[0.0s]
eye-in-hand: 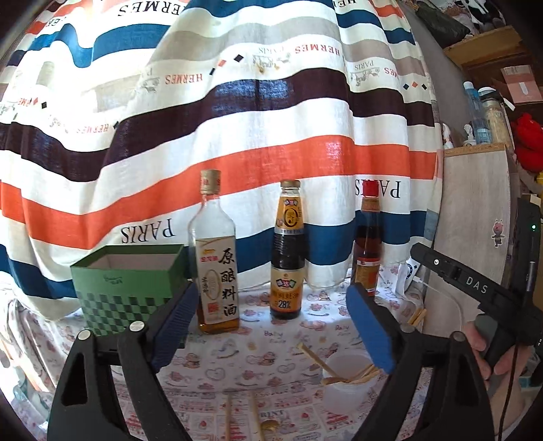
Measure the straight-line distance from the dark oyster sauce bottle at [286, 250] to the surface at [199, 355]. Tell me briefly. About 9.1 inches.
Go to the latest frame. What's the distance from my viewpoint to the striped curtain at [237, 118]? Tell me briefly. Maybe 11.8 inches.
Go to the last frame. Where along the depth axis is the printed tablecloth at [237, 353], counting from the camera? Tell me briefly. 11.8 inches, roughly.
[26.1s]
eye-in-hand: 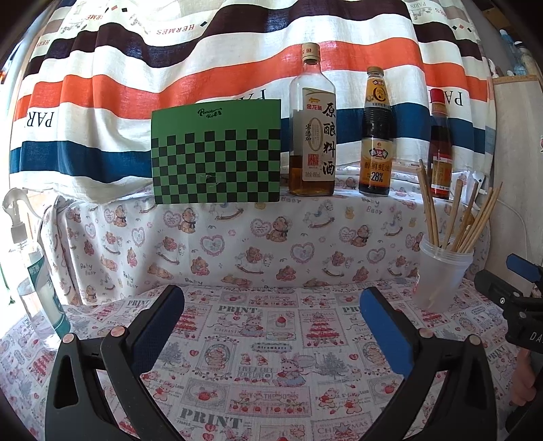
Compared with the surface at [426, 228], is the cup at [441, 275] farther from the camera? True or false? false
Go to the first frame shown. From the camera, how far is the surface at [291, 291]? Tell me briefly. That's 13.5 inches.
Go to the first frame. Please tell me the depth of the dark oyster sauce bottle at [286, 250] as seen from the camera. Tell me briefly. I'd estimate 13.3 inches.
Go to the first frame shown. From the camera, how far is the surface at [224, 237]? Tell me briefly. It's roughly 11.4 inches from the lens.
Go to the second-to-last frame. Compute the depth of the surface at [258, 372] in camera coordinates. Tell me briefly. Roughly 12.4 inches.
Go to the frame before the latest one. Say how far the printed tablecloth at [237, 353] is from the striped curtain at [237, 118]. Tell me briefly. Estimated: 15.1 inches.
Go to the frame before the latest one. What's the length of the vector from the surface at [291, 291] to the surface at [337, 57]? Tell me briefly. About 16.9 inches apart.
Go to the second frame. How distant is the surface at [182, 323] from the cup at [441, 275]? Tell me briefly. ~14.0 inches
